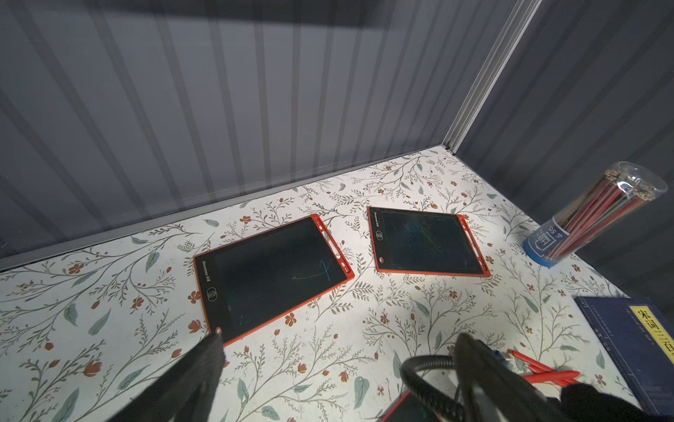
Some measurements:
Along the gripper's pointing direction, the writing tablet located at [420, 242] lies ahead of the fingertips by 0.326 meters.
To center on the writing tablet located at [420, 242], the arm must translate right.
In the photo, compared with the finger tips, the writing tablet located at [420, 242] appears higher.
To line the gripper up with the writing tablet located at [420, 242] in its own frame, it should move 0.164 meters right and 0.176 meters down.
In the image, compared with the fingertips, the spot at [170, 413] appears lower.
